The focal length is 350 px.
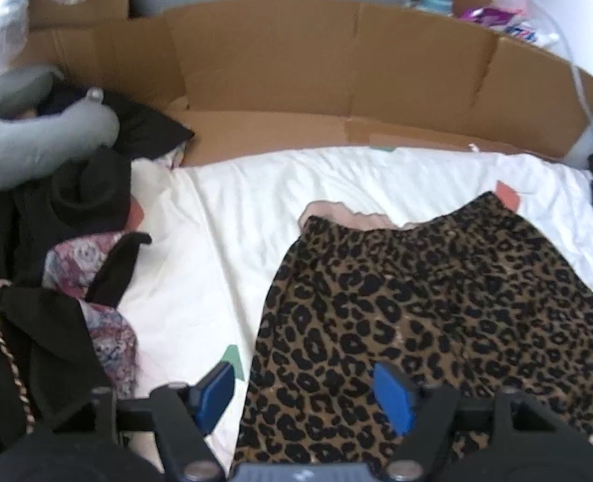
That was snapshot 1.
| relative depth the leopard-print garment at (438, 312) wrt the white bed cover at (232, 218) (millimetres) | -95 |
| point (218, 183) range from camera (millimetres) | 481 |
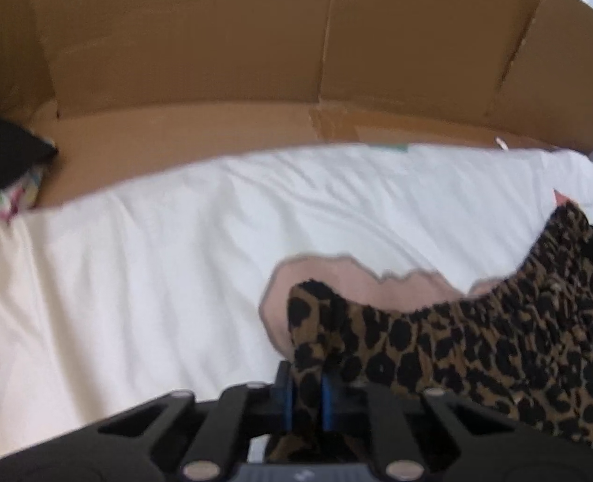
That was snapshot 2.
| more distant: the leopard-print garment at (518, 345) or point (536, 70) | point (536, 70) |
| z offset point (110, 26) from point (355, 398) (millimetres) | 162 |
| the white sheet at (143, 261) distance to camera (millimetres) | 196 |
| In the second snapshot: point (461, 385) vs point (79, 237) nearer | point (461, 385) |
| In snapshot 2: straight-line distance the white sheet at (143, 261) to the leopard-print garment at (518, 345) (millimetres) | 237 |
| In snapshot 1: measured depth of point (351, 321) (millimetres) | 364 |
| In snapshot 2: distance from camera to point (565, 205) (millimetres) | 252 |
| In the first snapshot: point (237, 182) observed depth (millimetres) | 482 |
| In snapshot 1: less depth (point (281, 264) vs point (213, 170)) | point (281, 264) |
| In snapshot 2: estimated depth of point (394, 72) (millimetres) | 325 |
